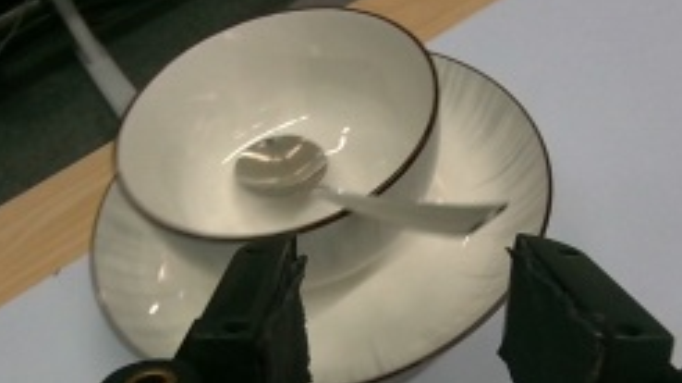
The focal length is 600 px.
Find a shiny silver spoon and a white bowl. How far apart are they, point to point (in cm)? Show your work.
Shiny silver spoon: pixel (281, 165), depth ≈ 24.0 cm
White bowl: pixel (317, 76), depth ≈ 24.0 cm
Difference across the image ≈ 3.8 cm
Depth difference = 24.0 − 24.0 = 0.0 cm
Distance = √(difference across the image² + depth difference²) = √(3.8² + 0.0²) = 3.8 cm
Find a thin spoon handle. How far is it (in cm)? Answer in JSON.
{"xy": [420, 220], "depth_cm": 19.9}
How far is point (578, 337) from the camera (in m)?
0.078
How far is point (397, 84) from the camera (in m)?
0.219
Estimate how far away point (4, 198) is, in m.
1.323
